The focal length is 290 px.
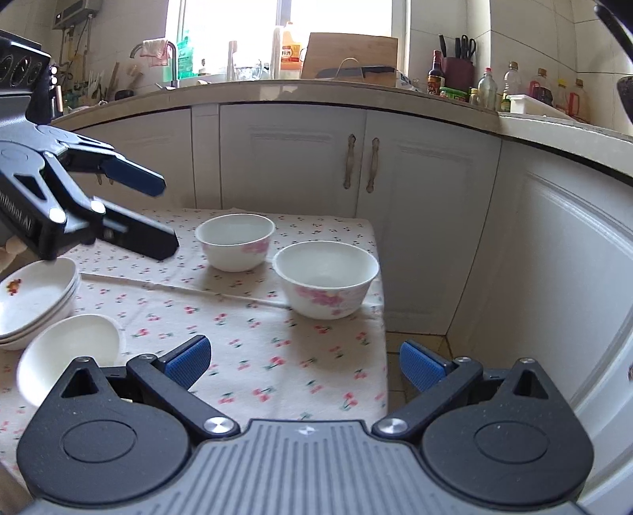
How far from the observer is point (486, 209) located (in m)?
0.71

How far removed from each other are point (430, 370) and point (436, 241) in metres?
0.77

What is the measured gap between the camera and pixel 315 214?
801 millimetres

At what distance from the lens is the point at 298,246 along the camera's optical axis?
0.35 m

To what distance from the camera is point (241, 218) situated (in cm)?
43.8

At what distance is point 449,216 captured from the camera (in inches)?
29.16

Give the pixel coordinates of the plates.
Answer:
[32,301]

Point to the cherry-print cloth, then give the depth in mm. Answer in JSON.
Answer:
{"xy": [253, 341], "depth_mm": 284}

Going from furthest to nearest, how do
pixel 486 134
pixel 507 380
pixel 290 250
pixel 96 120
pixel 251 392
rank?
pixel 96 120
pixel 486 134
pixel 290 250
pixel 251 392
pixel 507 380

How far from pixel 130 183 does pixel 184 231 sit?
337mm

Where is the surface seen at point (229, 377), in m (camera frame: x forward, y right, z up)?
(0.243, -0.068, -0.093)

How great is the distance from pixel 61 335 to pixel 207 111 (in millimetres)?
679

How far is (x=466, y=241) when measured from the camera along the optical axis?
769 millimetres

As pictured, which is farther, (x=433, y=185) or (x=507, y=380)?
(x=433, y=185)

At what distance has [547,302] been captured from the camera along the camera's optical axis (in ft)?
1.41

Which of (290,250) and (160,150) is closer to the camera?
(290,250)

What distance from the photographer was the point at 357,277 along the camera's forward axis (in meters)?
0.34

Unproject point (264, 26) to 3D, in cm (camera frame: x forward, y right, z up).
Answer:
(98.6, -19.3, 111.1)

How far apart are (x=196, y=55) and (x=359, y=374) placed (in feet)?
4.86
